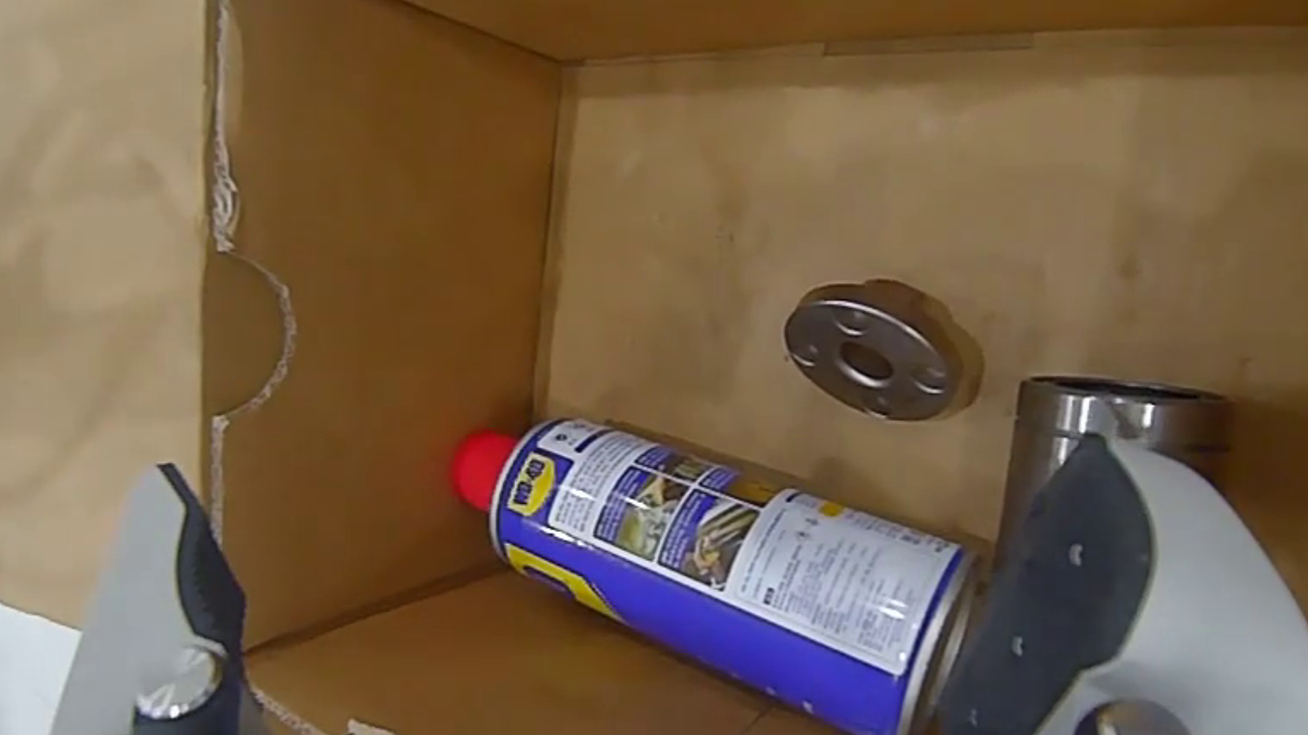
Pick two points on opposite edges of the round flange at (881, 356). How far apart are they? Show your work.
Real size: about 4.4 cm
Endpoints: (860, 411), (910, 285)
Size in the image = sqrt((910 - 860)^2 + (411 - 285)^2) = 136 px
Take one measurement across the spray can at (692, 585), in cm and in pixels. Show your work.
Real size: about 6.3 cm
Endpoints: (665, 648), (742, 473)
Size in the image = sqrt((742 - 665)^2 + (648 - 473)^2) = 191 px
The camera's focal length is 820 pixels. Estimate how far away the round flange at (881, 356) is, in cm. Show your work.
Distance from the camera = focal length * real size / size in the image = 820 * 4.4 / 136 = 26.5 cm
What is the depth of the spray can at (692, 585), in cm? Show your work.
Distance from the camera = focal length * real size / size in the image = 820 * 6.3 / 191 = 27.0 cm
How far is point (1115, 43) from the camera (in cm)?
22.5
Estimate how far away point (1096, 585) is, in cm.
8.1
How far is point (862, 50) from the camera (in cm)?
26.5
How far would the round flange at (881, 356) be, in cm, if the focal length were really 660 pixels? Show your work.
Distance from the camera = focal length * real size / size in the image = 660 * 4.4 / 136 = 21.4 cm
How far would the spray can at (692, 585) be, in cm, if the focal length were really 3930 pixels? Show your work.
Distance from the camera = focal length * real size / size in the image = 3930 * 6.3 / 191 = 129.6 cm
